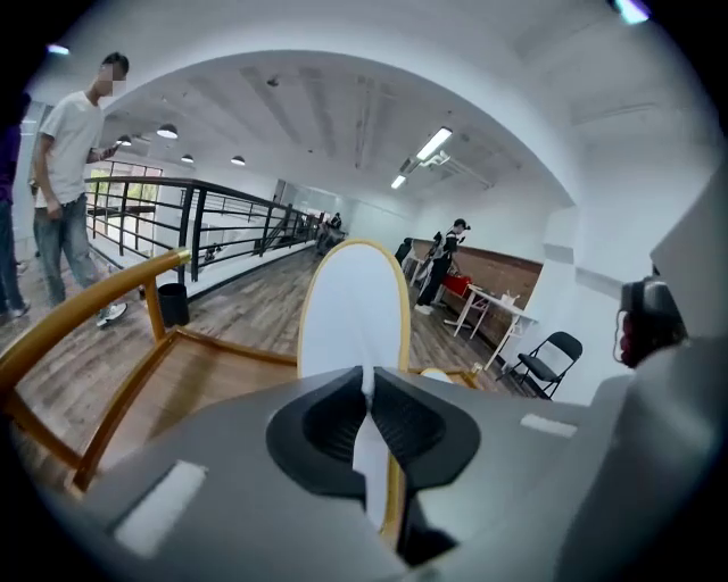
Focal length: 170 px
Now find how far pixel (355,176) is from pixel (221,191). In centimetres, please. 529.1 cm.
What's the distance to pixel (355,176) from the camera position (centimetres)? 550.0 cm.
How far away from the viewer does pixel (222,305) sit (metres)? 1.293 m.
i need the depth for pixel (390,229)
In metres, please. 5.717 m.
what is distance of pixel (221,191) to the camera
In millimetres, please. 1227 mm.
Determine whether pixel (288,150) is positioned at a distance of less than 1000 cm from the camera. Yes.
